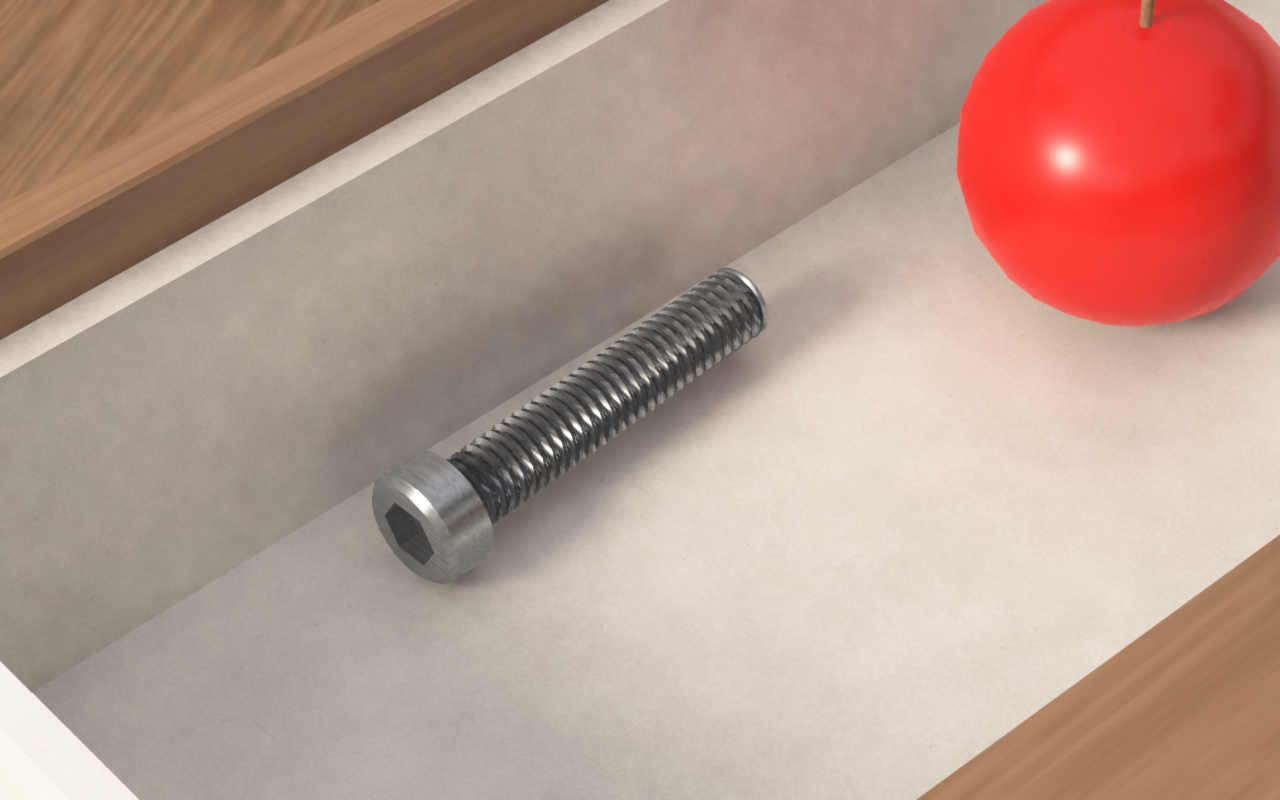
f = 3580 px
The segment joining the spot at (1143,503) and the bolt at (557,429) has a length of 11.7cm.
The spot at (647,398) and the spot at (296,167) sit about 9.3cm from each other.
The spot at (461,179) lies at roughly 68.6cm from the camera.
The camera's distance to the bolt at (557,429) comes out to 70.2cm.
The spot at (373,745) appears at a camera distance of 66.9cm.
